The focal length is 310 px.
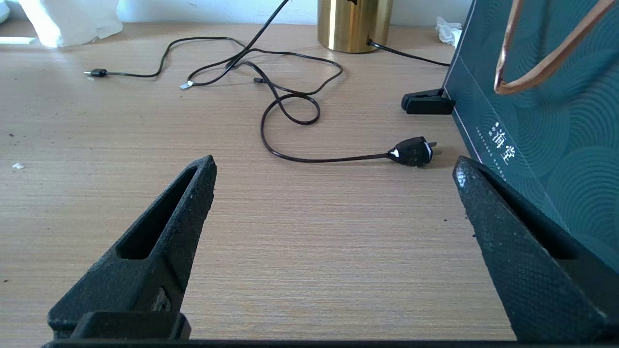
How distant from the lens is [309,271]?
0.249 meters

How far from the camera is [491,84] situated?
0.994 ft

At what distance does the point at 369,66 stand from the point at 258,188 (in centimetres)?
27.6

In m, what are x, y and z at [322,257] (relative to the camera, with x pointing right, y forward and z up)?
(0.010, 0.258, -0.068)

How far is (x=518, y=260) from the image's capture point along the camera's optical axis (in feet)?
0.270

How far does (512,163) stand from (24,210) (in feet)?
1.473

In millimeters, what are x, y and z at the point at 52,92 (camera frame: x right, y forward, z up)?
(-354, 425, 113)

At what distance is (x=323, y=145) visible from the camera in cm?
34.9

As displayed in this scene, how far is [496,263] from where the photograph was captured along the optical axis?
0.091m

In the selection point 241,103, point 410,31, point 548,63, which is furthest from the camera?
point 410,31

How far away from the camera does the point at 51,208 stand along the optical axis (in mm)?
292

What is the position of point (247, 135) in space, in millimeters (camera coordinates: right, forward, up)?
(-73, 361, 46)

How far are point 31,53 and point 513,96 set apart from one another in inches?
26.81

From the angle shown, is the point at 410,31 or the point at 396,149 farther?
the point at 410,31

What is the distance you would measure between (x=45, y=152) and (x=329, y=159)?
0.316m

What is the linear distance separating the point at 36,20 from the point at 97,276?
0.624 metres

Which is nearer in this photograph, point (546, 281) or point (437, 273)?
point (546, 281)

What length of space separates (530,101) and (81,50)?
2.047 feet

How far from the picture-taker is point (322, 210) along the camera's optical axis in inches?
11.42

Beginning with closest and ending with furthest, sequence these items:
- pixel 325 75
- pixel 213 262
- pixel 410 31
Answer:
pixel 213 262 < pixel 325 75 < pixel 410 31

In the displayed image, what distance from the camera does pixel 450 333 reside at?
218 millimetres

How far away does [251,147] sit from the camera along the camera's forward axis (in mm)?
348

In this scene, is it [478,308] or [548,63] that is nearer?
[548,63]
